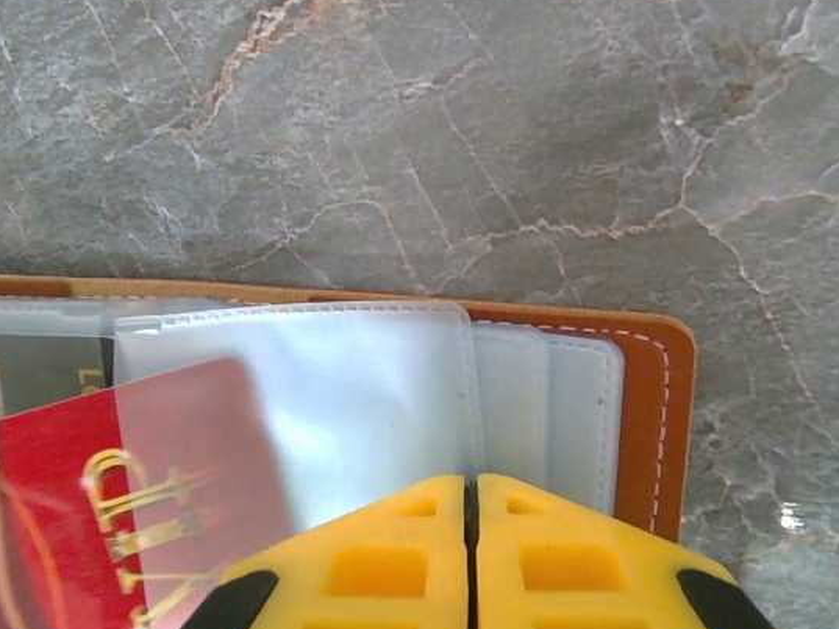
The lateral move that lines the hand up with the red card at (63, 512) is 0.058 m to the left.
